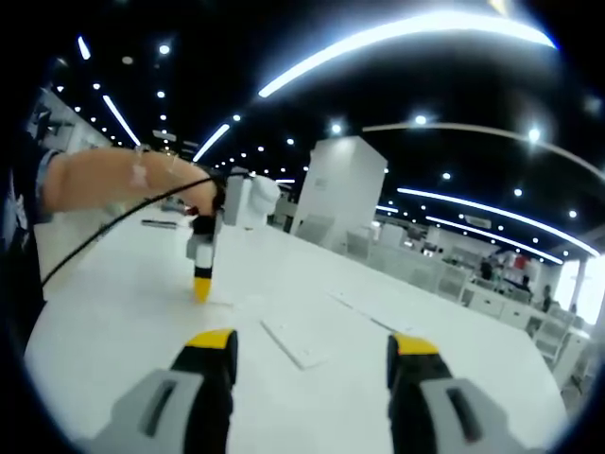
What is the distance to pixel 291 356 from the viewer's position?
0.215 metres

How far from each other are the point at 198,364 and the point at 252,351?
0.158 meters

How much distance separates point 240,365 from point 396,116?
3.244 m

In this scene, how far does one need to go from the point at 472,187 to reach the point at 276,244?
4783 millimetres

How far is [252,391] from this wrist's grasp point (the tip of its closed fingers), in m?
0.106

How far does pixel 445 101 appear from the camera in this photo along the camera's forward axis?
157.1cm

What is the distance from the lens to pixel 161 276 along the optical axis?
0.281m

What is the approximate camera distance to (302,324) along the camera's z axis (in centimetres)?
29.9

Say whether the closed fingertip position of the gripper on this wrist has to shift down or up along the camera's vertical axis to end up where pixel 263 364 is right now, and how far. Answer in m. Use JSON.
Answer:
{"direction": "down", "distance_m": 0.080}

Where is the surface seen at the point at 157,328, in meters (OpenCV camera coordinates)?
(-0.176, 0.101, 0.163)

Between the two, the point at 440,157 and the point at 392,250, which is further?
the point at 440,157

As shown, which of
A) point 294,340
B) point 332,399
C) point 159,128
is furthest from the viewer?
point 159,128

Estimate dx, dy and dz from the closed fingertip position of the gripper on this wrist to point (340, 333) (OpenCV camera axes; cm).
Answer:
(4.0, 9.7, 17.5)

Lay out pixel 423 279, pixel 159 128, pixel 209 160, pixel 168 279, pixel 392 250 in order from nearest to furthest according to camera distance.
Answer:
pixel 168 279 < pixel 423 279 < pixel 392 250 < pixel 159 128 < pixel 209 160

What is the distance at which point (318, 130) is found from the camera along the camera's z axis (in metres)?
3.400

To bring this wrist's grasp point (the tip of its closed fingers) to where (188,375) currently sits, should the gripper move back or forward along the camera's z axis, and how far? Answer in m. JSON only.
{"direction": "back", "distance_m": 0.073}

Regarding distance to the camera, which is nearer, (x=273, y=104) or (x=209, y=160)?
(x=273, y=104)

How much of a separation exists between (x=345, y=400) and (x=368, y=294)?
1.431 feet

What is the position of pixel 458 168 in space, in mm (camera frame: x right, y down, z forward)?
(3012, -1473, 3010)

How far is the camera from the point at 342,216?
3.135 metres

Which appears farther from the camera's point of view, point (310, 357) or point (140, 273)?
point (140, 273)

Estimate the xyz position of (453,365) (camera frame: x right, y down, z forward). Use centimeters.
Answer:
(25.1, 21.7, 22.7)

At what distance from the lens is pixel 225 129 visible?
3.715 meters

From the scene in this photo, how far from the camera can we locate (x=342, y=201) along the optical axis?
121.93 inches

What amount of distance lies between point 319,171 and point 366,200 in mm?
1021

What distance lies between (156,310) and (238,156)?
19.956 ft

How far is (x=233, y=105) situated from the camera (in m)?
2.847
